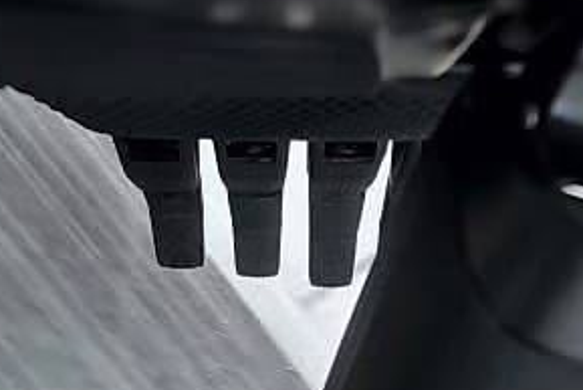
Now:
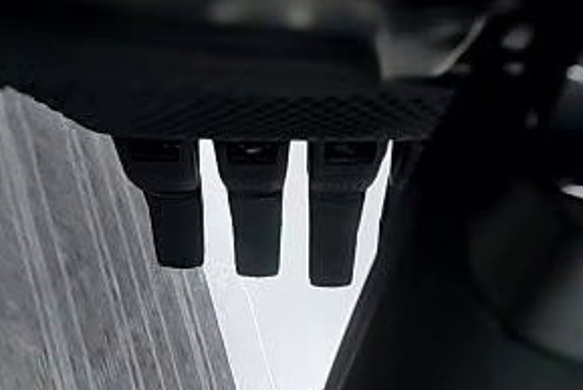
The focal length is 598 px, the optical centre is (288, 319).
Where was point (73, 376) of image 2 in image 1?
[97, 347]
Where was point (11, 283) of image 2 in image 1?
[3, 289]
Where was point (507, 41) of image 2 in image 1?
on the gripper
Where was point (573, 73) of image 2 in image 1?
on the gripper
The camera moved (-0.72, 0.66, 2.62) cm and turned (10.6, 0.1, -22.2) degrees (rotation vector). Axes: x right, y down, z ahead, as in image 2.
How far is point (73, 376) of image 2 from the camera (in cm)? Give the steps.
Same point in image 1: (97, 347)
Lens distortion: small
With the camera's turn undone = (97, 347) rotated by (-10.6, -0.1, 22.2) degrees = (75, 381)
Disparity in y = 381 - 376 = 5 px, too small to triangulate
Depth by eye ≈ 55.2 cm
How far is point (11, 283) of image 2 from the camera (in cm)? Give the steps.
Same point in image 1: (3, 289)
Lens distortion: small
With the camera's turn undone = (3, 289) rotated by (-10.6, -0.1, 22.2) degrees = (15, 292)
Disparity in y = 292 - 283 = 9 px, too small to triangulate
Depth by eye ≈ 54.7 cm
